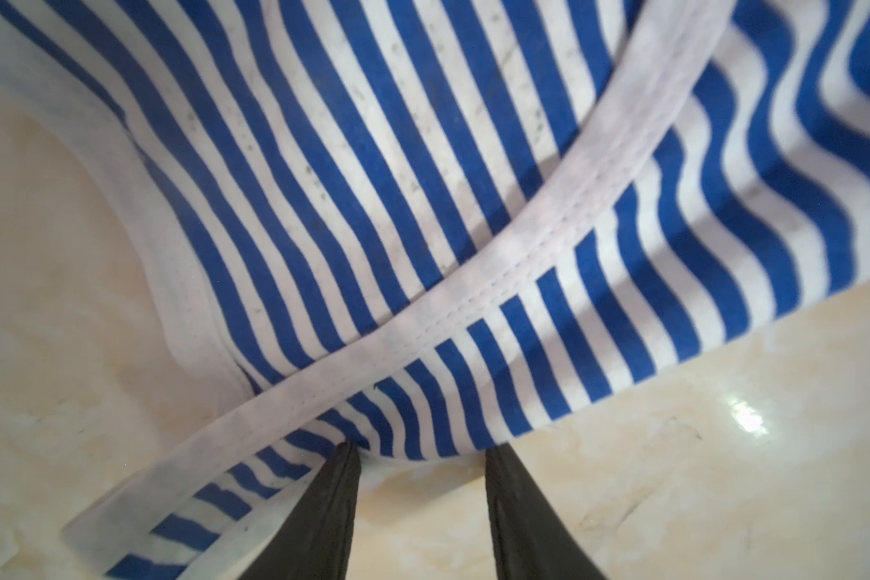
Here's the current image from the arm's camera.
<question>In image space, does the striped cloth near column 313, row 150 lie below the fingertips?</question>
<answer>No.</answer>
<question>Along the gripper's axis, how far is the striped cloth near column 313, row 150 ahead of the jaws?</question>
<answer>Roughly 0.011 m.</answer>
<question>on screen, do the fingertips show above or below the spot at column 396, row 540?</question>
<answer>Above.</answer>
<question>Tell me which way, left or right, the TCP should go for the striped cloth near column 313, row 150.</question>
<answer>Left.</answer>
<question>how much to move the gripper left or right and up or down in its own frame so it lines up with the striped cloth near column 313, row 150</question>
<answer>0.021 m to the left; 0.080 m up.</answer>
